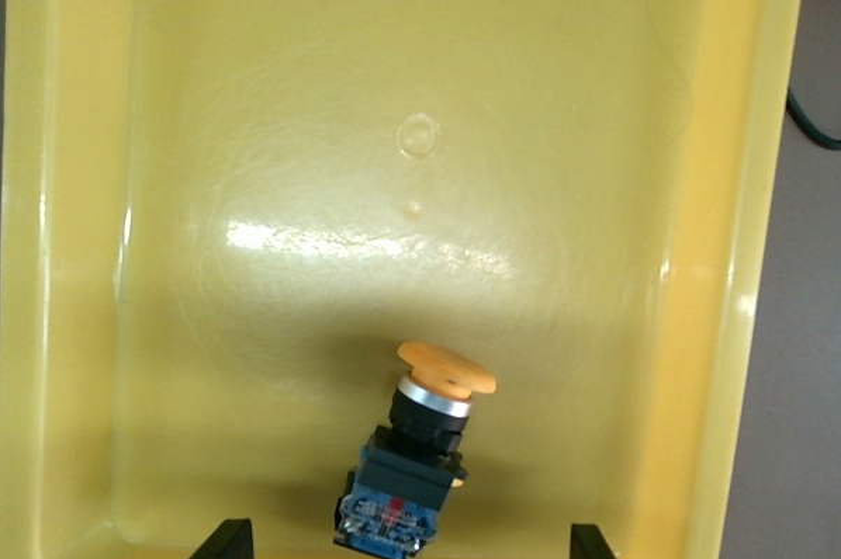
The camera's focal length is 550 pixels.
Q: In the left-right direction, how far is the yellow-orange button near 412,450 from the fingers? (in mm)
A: left by 3 millimetres
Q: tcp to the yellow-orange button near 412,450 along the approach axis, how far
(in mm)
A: 37 millimetres
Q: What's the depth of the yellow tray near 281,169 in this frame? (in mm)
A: 208 millimetres
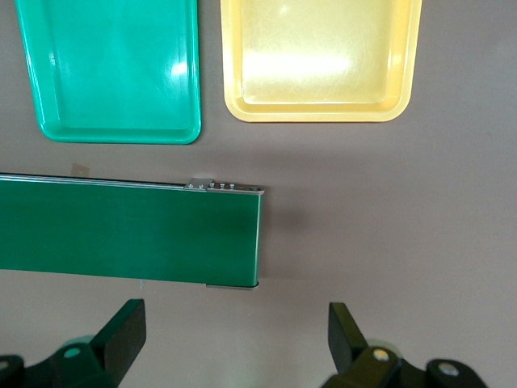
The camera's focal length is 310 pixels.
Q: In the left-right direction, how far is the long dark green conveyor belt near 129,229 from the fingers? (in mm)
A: left by 182 millimetres
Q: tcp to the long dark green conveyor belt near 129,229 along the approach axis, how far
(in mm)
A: 304 millimetres
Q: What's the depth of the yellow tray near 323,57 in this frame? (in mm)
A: 453 millimetres
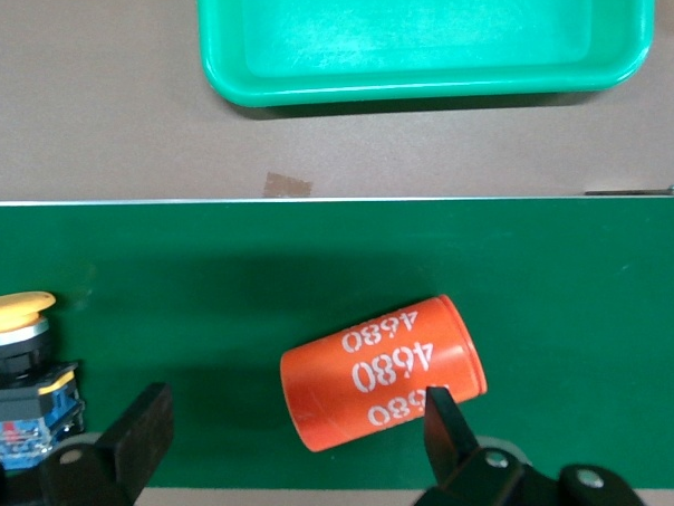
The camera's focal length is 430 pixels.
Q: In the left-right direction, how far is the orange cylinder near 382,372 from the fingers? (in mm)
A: right by 32 millimetres
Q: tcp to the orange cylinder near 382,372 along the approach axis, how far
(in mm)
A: 16 millimetres
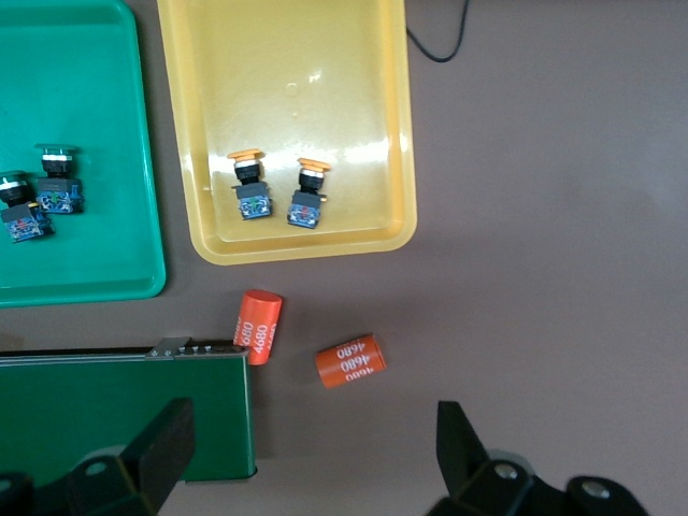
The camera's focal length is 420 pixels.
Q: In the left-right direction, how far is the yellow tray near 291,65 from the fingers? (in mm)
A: left by 50 millimetres
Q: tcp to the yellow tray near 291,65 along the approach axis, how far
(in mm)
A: 351 millimetres
